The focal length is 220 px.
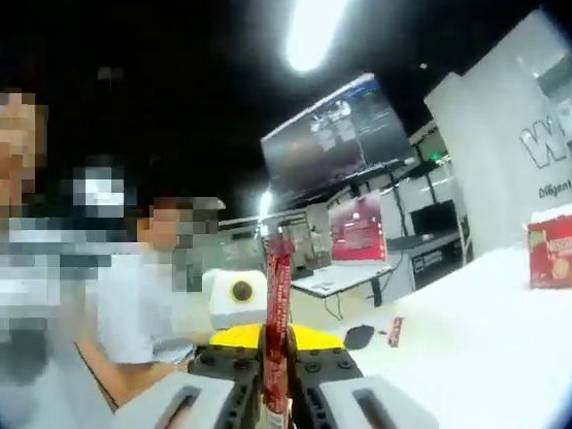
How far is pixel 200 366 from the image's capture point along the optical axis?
0.197 ft

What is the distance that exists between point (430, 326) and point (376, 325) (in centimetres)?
15.4

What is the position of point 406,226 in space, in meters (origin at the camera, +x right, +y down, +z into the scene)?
(2.464, 0.225, 3.975)

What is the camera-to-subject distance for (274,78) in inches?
79.74

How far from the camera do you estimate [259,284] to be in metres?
0.23

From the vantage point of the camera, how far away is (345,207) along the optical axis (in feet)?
2.75

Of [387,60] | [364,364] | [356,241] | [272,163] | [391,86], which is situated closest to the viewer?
[364,364]

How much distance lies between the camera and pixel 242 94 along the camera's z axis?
2191 mm

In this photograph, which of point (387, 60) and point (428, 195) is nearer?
point (387, 60)

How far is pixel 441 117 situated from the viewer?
2092 millimetres

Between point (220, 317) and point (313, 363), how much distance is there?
0.17 m

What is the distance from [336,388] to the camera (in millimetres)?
51

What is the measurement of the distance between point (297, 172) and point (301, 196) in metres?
0.10

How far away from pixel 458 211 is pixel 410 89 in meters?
1.67

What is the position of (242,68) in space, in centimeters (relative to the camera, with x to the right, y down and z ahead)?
(-41.5, -147.1, 180.6)

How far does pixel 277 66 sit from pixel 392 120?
178.0 centimetres

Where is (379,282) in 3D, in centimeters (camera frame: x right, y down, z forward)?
(37.1, 26.2, 77.4)

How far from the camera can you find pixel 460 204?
6.772 ft

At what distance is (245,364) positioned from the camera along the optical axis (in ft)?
0.21

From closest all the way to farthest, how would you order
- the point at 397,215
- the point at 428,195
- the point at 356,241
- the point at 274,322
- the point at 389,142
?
the point at 274,322 < the point at 389,142 < the point at 356,241 < the point at 428,195 < the point at 397,215

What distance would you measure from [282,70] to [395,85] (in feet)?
4.72

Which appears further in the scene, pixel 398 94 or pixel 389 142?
pixel 398 94

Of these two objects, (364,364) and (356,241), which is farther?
(356,241)
